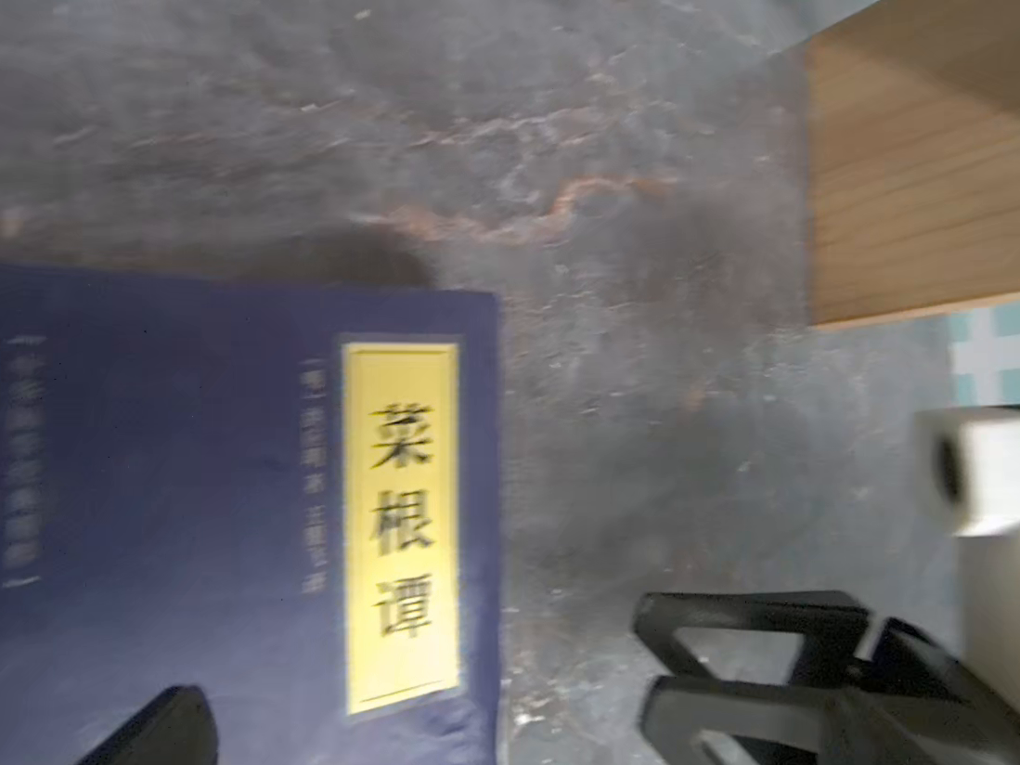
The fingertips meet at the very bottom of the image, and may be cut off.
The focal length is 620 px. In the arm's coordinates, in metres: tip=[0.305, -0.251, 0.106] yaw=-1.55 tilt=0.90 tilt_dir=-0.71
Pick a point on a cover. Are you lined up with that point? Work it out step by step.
Cover: pixel (147, 507)
Spot straight below the gripper: (287, 629)
Offset right in the image ≈ -0.033 m
Offset up in the image ≈ 0.030 m
Image right, in the arm's axes = (cos(yaw), sin(yaw)) = (cos(-1.55), sin(-1.55)) = (0.021, -1.000)
Image up, in the arm's axes = (-sin(yaw), cos(yaw)) = (1.000, 0.021)
Move = offset right * image right + offset up * image up = -0.033 * (0.021, -1.000) + 0.030 * (1.000, 0.021) = (0.029, 0.034) m
Target = tip + move = (0.305, -0.251) + (0.029, 0.034) = (0.334, -0.217) m
Length of the move = sqrt(0.029^2 + 0.034^2) = 0.045 m
Lined up (within 0.02 m)? 0.045 >= 0.02, so no
